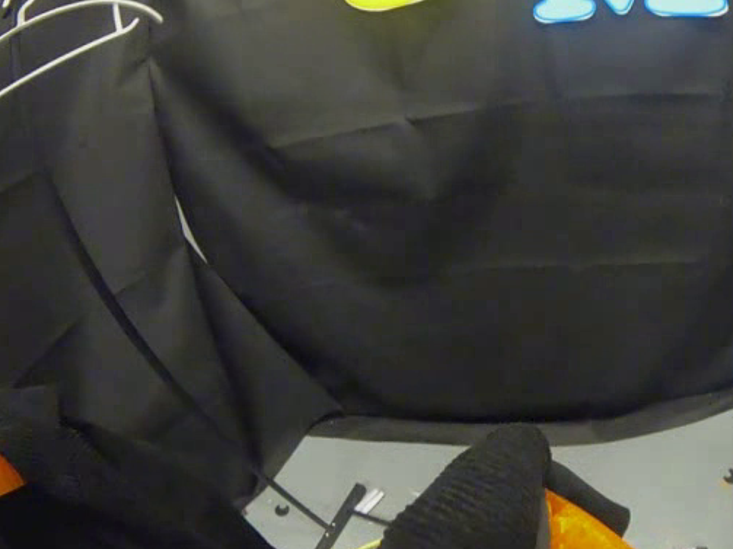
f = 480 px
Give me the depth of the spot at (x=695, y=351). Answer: 89.3 centimetres
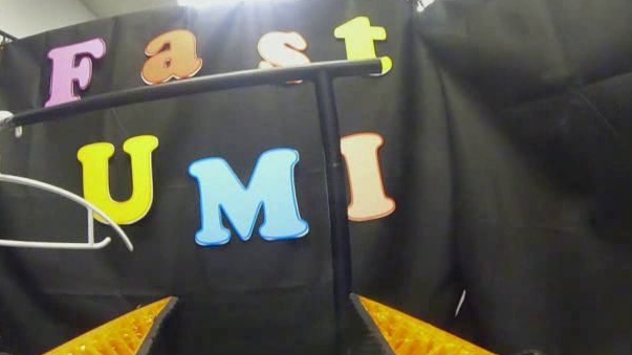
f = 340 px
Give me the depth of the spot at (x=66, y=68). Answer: 96.5 centimetres
